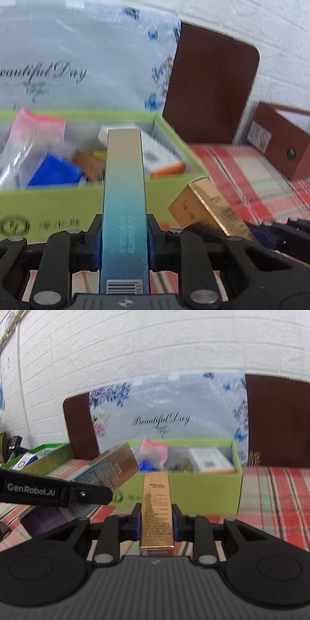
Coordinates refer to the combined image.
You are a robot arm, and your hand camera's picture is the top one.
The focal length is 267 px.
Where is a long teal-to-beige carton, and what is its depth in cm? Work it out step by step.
Pixel: (124, 185)
Edge pixels: (103, 210), (146, 210)
Apparent size = 146 - 103 = 43 px
Actual size ~ 2.0 cm
Distance from the camera = focal length * actual size / apparent size = 267 * 2.0 / 43 = 12.4 cm
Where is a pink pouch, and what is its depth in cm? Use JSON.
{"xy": [38, 128], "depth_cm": 32.5}
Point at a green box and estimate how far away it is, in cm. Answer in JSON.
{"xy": [57, 199], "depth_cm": 24.8}
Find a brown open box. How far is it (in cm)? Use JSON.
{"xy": [305, 142], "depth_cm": 44.4}
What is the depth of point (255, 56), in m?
0.49
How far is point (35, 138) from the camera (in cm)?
31.8
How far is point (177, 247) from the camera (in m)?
0.10
